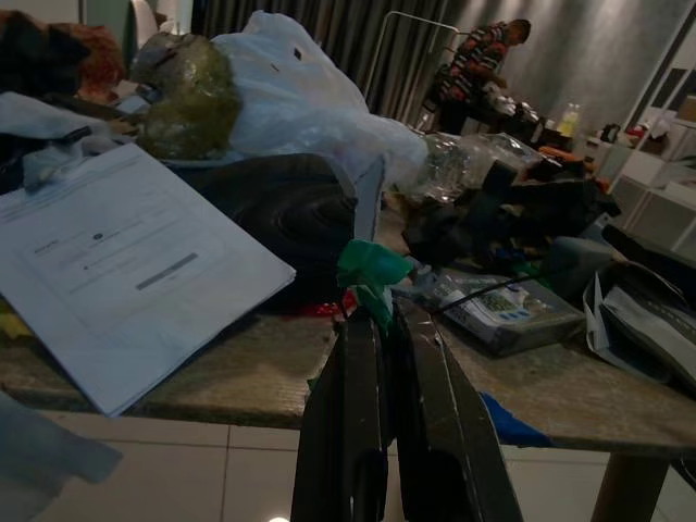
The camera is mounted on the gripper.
I need to know: is the surface at (389, 161) over 170 mm from the camera? Yes or no?
Answer: Yes.
Given the surface at (149, 206) and the small green scrap at pixel (370, 272), return the one closer to the camera.
Answer: The small green scrap at pixel (370, 272).
Find the depth of the surface at (113, 66).
Answer: Approx. 514 mm.
